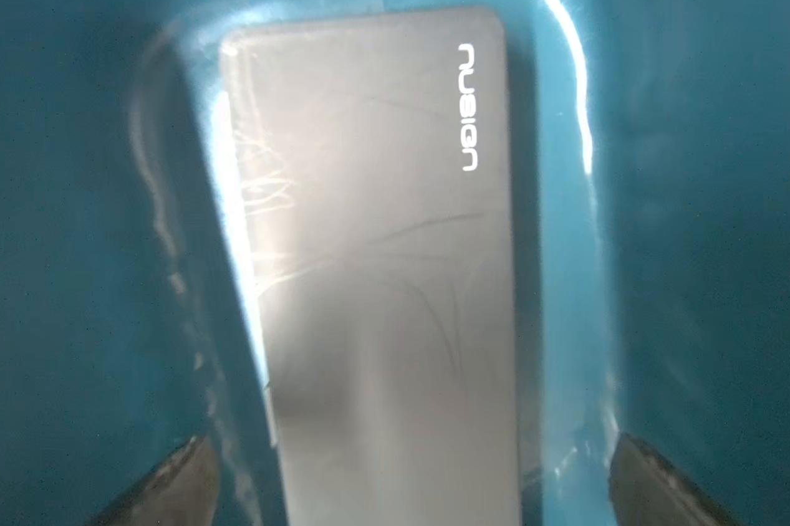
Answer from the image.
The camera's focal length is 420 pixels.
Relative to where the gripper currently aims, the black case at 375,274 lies 11 mm to the left and 29 mm up.
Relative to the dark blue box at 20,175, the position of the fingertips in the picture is lower.
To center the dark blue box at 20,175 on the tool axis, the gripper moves 87 mm to the left and 56 mm up.
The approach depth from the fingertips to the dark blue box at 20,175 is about 23 mm.
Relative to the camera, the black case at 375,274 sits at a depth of 108 mm.
